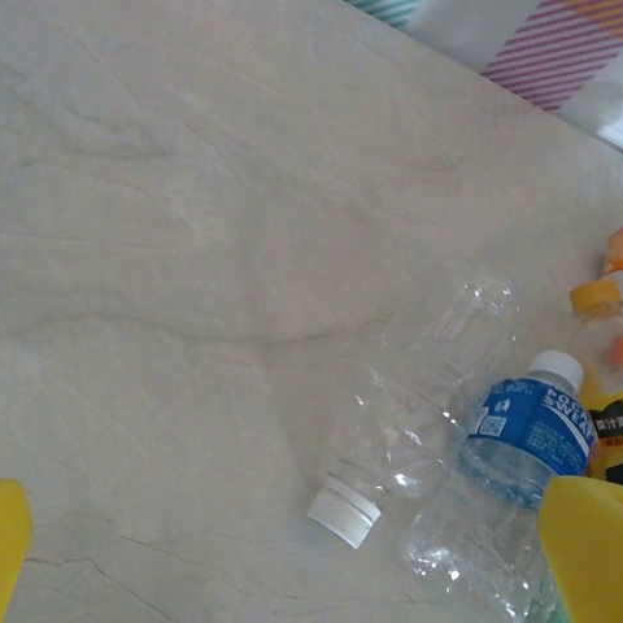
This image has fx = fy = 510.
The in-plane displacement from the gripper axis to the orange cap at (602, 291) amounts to 22 cm right and 7 cm down.
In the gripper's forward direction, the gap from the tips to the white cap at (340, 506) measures 11 cm.
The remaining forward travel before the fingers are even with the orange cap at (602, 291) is 25 cm.
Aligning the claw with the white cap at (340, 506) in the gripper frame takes 3 cm right and 12 cm down.
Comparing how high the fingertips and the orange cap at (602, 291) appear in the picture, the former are lower.
